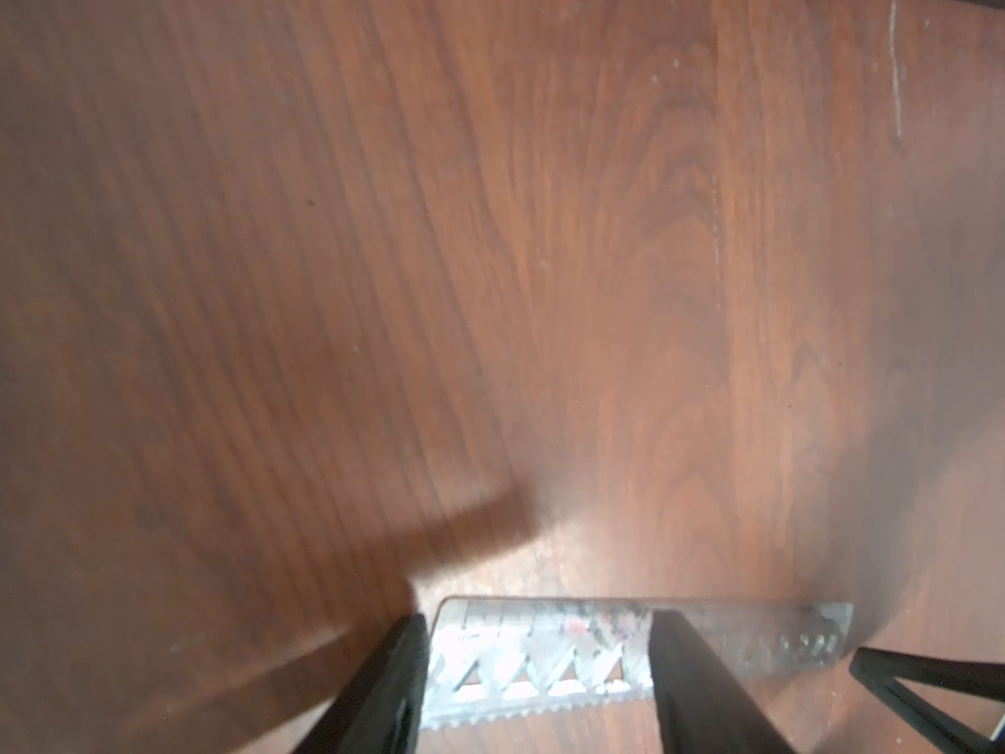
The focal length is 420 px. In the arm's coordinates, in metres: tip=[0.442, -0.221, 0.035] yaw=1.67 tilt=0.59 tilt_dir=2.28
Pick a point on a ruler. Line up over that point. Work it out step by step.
Ruler: at (521, 655)
Where the gripper would land: (513, 578)
Gap right in the image ≈ 0.001 m
Gap up in the image ≈ -0.021 m
Image right, in the arm's axes = (cos(yaw), sin(yaw)) = (cos(1.67), sin(1.67)) = (-0.099, 0.995)
Image up, in the arm's axes = (-sin(yaw), cos(yaw)) = (-0.995, -0.099)
Move = gap right × image right + gap up × image up = 0.001 × (-0.099, 0.995) + (-0.021) × (-0.995, -0.099) = (0.021, 0.003) m
Target = tip + move = (0.442, -0.221) + (0.021, 0.003) = (0.463, -0.218) m
Distance to move = √(0.021² + 0.003²) = 0.021 m
Lined up already (within 0.02 m)? 0.021 ≥ 0.02, so no
